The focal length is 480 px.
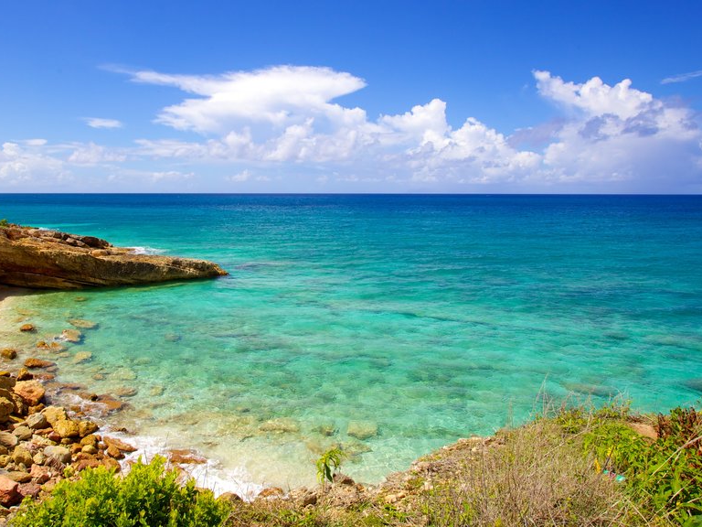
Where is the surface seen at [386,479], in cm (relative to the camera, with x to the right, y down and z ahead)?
(59, 374, 834)

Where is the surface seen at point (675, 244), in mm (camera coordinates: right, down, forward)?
(29805, -1725, 46925)

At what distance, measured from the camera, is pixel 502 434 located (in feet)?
28.3

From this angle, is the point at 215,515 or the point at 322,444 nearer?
the point at 215,515

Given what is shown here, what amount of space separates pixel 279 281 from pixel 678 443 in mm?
21591

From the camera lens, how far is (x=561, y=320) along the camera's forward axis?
20.0 m

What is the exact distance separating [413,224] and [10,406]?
68.7 meters

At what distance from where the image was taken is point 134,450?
357 inches

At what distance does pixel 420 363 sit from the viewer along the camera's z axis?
578 inches

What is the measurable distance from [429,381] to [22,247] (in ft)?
65.6

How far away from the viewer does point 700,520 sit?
449 cm

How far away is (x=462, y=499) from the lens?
501 cm

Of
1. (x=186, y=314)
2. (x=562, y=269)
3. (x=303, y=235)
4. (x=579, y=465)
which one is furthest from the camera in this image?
(x=303, y=235)

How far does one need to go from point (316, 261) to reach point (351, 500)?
2841cm

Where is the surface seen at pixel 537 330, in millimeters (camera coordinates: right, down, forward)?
(6876, 2510, 18456)

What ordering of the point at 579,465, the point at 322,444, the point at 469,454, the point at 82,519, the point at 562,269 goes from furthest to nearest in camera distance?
the point at 562,269 → the point at 322,444 → the point at 469,454 → the point at 579,465 → the point at 82,519

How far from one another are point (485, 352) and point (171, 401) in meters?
9.82

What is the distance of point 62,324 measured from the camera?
667 inches

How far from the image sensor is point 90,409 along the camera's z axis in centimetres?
1057

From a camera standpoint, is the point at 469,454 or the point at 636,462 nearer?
the point at 636,462

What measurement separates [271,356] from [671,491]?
11.2m

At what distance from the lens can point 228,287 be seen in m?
24.6

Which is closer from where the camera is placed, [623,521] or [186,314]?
[623,521]
